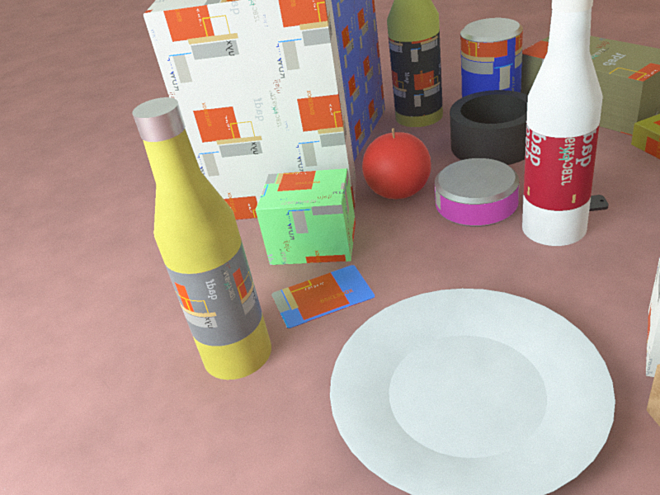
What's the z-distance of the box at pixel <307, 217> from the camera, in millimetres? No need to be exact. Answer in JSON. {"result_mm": 602}
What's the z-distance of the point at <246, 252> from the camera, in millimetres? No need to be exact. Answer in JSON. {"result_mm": 668}
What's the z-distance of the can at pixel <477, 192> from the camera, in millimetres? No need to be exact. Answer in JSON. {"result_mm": 631}
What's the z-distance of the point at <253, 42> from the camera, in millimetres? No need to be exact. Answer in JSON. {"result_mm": 594}
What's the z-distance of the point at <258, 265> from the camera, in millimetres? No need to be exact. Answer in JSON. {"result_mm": 647}
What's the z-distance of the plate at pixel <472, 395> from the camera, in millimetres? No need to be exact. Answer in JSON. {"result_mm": 475}
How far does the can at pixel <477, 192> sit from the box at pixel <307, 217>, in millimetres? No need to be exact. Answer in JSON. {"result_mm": 172}
